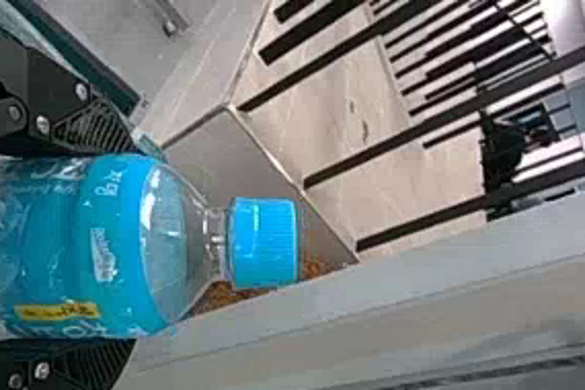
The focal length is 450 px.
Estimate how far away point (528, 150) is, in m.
4.41
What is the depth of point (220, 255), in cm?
16.8
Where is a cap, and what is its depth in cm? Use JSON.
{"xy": [263, 222], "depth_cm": 16.2}
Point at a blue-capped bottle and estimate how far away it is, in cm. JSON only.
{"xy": [72, 249], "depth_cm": 13.7}
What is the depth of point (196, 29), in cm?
181.3
